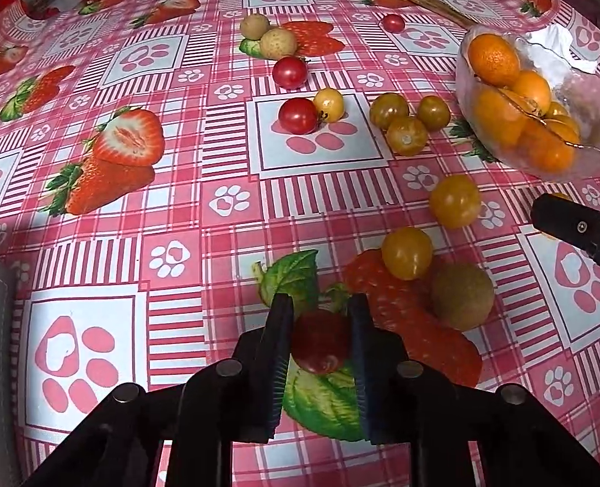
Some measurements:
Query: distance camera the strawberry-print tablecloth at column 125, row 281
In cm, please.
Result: Roughly 13.8 cm.
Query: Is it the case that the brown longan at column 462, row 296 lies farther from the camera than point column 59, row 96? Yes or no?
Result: no
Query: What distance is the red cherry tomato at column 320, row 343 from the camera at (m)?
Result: It's roughly 0.112 m from the lens.
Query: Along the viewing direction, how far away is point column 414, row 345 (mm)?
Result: 124 mm, roughly.
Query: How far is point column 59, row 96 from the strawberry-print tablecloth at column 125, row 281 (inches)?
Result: Roughly 8.2 in in a straight line.
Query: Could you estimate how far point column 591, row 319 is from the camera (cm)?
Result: Depth: 12.2 cm.
